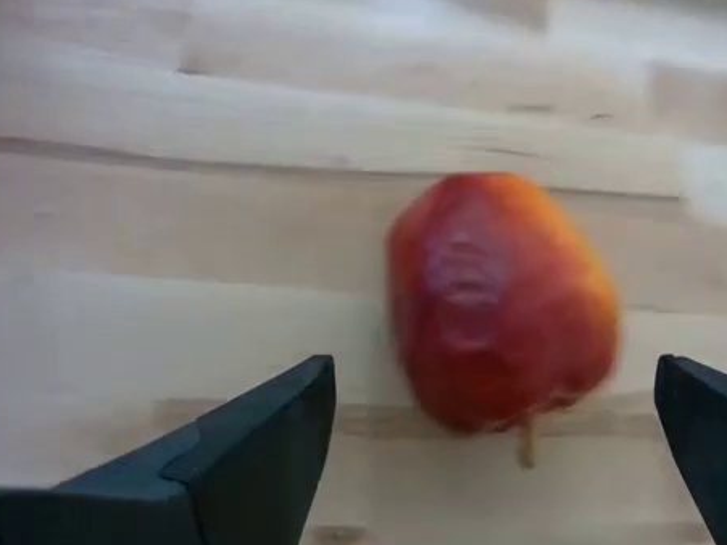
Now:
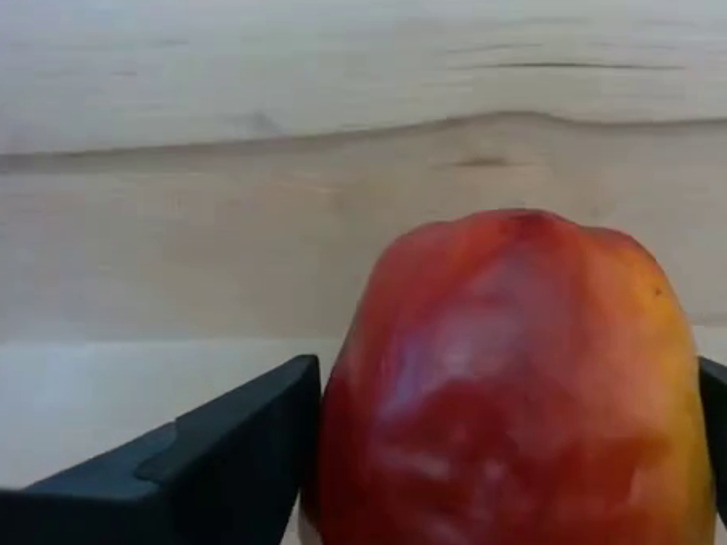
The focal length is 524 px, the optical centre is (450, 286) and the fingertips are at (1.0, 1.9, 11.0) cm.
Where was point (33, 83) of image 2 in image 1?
[208, 122]
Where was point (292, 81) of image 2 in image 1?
[365, 141]
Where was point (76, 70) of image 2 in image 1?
[237, 118]
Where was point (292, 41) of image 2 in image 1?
[367, 120]
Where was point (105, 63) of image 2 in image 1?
[256, 117]
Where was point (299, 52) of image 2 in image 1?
[370, 126]
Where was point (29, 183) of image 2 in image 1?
[186, 178]
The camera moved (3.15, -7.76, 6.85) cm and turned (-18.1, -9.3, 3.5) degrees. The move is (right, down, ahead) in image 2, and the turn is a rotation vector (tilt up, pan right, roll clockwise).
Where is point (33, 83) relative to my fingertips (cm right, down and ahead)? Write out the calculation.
In image 1: (208, 122)
Lens distortion: small
Without the rotation = (208, 122) rotated by (18.1, 9.3, -3.5) degrees = (261, -53)
Shift in x = 261 - 33 = 228 px
Pixels from centre = 261 - 450 = -189 px
Depth = (focal length * move right - pixels from centre * move ahead) / shift = (524 * 3.15 - (-189) * 6.85) / 228 = (1650.6 - (-1294.65)) / 228 = 2945.25 / 228 = 12.9 cm
Right of the camera ≈ -10.4 cm
Down from the camera ≈ -5.1 cm
From the fingertips = (right, down, depth) - fingertips = (-10.4, -5.1, 12.9) - (1.0, 1.9, 11.0) = (-11.4, -7.0, 1.9) cm
Would the fingertips close on that exact spot? no
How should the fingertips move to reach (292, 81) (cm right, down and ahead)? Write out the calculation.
In image 1: (365, 141)
Lens distortion: small
Without the rotation = (365, 141) rotated by (18.1, 9.3, -3.5) degrees = (430, -54)
Shift in x = 430 - 292 = 138 px
Pixels from centre = 430 - 450 = -20 px
Depth = (focal length * move right - pixels from centre * move ahead) / shift = (524 * 3.15 - (-20) * 6.85) / 138 = (1650.6 - (-137)) / 138 = 1787.6 / 138 = 13.0 cm
Right of the camera = (x - centre x) * depth / focal length = (292 - 450) * 13.0 / 524 = -3.9 cm
Down from the camera = (y - centre y) * depth / focal length = (81 - 286) * 13.0 / 524 = -5.1 cm
From the fingertips = (right, down, depth) - fingertips = (-3.9, -5.1, 13.0) - (1.0, 1.9, 11.0) = (-4.9, -7.0, 2.0) cm
Would the fingertips close on that exact spot? no
